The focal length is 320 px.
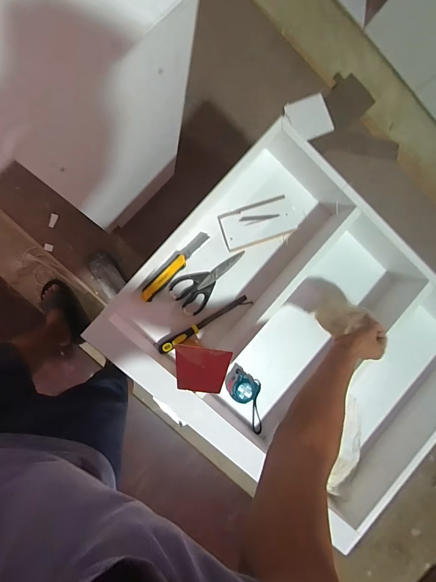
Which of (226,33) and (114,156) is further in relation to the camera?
(226,33)

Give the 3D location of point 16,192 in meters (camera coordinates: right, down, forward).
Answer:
(-0.733, -0.360, 1.108)

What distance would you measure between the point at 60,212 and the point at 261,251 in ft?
2.489

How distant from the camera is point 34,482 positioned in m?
0.303

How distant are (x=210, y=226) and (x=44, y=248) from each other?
2.300 ft

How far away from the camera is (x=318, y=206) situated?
2.732ft

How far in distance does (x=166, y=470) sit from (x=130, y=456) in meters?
0.165

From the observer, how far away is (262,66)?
122.5 centimetres

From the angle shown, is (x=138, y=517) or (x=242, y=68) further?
(x=242, y=68)

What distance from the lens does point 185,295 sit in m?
0.784

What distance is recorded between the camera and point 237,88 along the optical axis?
4.267 feet

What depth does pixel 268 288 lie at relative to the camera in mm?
822

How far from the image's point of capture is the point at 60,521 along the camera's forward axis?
0.828ft

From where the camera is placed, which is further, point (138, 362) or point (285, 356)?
point (285, 356)

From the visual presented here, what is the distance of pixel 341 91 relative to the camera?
141.0 cm

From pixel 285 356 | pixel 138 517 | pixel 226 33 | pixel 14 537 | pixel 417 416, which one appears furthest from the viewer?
pixel 226 33

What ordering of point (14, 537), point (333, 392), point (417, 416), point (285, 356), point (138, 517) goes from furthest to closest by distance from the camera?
point (417, 416), point (285, 356), point (333, 392), point (138, 517), point (14, 537)

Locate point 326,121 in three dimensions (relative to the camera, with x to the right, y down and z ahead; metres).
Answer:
(0.443, -0.698, 1.303)

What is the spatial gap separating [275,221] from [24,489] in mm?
716

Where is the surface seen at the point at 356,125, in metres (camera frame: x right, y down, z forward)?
(0.627, -0.754, 1.448)

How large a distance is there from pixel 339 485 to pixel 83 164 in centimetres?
95.9

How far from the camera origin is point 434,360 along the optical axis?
3.259ft

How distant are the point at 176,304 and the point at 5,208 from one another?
83.1cm
